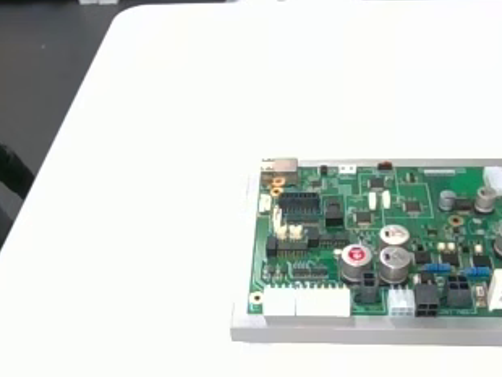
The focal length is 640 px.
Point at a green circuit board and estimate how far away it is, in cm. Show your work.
Position in the image: (298, 224)
Opposite edges: (254, 236), (495, 241)
Span in pixels = sqrt((495 - 254)^2 + (241 - 236)^2) = 241 px
Actual span ≈ 16.2 cm
Distance from the camera = focal length * actual span / span in pixels = 640 * 16.2 / 241 = 43.0 cm
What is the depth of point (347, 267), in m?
0.398
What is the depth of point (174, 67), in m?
0.908
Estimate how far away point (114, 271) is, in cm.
62.6
